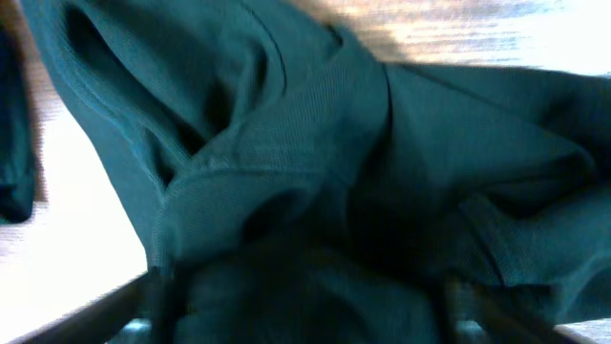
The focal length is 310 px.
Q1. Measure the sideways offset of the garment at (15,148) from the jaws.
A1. For the garment at (15,148): 0.15 m to the left.

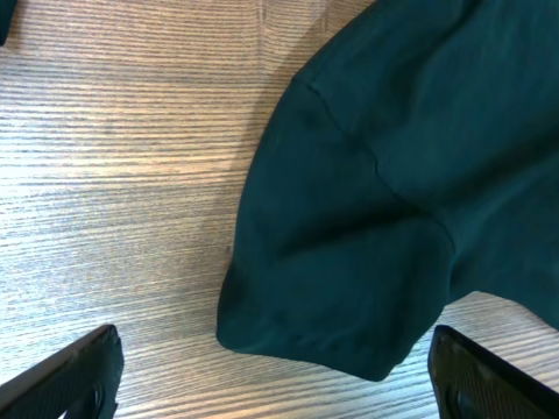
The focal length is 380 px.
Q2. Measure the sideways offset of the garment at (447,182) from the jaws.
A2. For the garment at (447,182): 0.11 m to the right.

